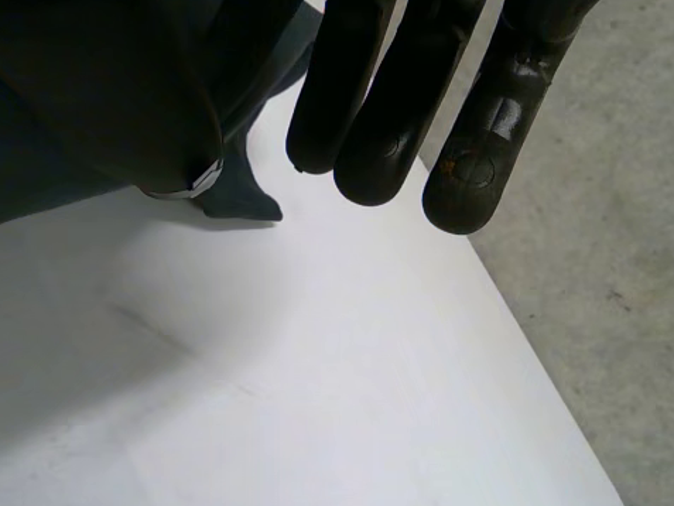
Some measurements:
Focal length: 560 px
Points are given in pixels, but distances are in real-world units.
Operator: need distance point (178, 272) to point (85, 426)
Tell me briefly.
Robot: Just about 8.6 centimeters.
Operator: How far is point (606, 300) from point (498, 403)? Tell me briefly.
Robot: Roughly 21.9 centimeters in a straight line.
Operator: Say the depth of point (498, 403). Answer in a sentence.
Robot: I'd say 49.9 centimeters.
